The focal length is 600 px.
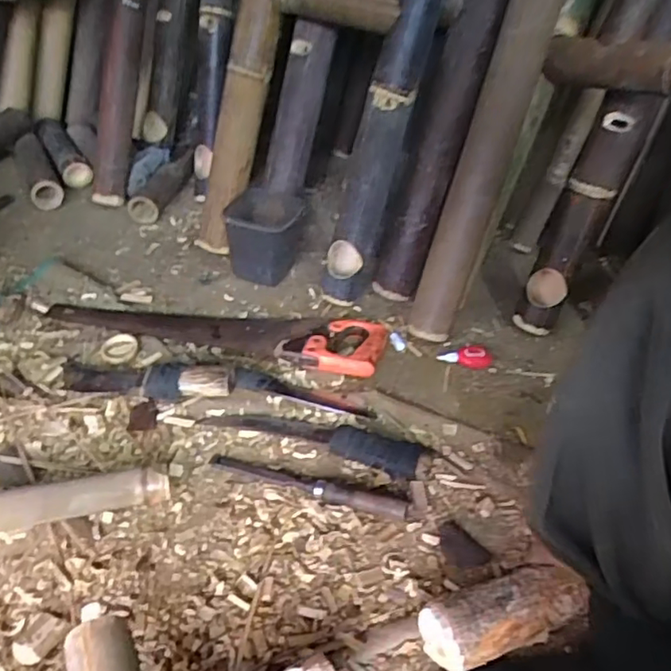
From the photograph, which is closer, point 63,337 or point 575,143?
point 63,337

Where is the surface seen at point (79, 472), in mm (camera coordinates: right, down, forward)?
(-294, 158, 687)

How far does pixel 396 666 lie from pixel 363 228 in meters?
0.605

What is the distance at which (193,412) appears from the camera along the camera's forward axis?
2.557 feet

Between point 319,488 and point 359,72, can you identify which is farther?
point 359,72

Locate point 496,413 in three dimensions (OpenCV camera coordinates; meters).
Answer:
(0.226, 0.109, 0.837)

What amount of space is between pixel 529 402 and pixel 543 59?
1.560 ft

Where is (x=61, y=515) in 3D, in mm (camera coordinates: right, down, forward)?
(-281, 185, 612)

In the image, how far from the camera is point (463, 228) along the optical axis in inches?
34.39

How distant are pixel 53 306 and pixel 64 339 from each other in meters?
0.085

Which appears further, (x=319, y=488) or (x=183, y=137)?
(x=183, y=137)

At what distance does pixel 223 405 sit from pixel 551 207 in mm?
735

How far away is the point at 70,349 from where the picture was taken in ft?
2.766

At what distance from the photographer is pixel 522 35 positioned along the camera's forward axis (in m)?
0.795

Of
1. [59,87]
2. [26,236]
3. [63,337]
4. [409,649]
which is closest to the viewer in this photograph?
[409,649]

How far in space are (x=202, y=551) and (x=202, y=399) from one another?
0.210 m

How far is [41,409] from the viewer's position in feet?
2.442

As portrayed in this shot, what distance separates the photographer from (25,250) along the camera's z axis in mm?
1025

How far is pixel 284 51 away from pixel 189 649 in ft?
2.806

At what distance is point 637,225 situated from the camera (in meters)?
1.099

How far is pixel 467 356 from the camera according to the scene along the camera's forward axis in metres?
0.903

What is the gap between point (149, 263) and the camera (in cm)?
103.9

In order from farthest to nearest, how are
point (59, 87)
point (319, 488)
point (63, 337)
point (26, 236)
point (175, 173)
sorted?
1. point (59, 87)
2. point (175, 173)
3. point (26, 236)
4. point (63, 337)
5. point (319, 488)
